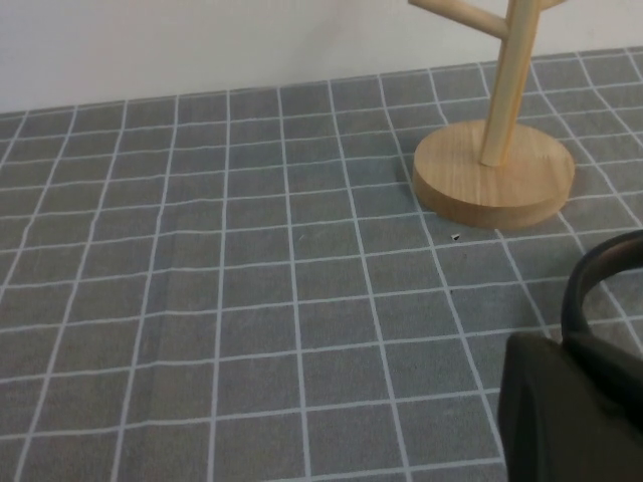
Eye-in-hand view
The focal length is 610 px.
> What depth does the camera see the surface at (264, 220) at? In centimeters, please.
45.5 centimeters.
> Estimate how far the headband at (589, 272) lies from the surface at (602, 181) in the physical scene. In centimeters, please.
12.0 centimeters.
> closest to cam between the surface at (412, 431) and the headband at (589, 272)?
The surface at (412, 431).
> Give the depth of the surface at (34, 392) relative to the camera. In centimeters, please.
34.9 centimeters.
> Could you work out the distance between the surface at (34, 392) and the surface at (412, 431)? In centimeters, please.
21.2 centimeters.
